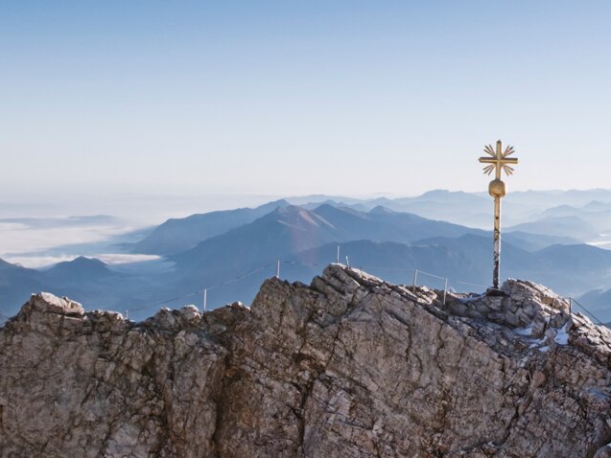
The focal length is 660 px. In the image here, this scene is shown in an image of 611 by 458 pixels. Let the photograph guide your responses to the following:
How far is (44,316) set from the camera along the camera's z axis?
33789 mm

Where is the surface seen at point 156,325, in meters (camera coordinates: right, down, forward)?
(-7.73, 5.02, 34.04)

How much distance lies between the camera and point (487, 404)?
28653 mm

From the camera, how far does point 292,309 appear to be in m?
32.3

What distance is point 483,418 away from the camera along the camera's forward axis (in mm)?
28480

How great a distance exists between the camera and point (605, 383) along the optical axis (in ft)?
92.0

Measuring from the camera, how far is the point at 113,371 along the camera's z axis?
107 ft

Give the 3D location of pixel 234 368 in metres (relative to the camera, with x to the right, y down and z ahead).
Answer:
(-3.49, 6.86, 32.36)

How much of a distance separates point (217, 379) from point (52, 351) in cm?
886

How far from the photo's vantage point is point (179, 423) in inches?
1230

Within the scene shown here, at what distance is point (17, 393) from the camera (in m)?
32.7

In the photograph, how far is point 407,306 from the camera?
103 ft

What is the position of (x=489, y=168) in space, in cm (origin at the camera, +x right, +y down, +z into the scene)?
(953, -315, 3518)

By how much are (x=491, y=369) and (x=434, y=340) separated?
2.68 metres

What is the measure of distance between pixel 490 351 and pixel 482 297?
4976 millimetres

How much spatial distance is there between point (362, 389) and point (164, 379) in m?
9.70

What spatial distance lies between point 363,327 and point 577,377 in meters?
9.14

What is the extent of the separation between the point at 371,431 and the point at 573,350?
364 inches
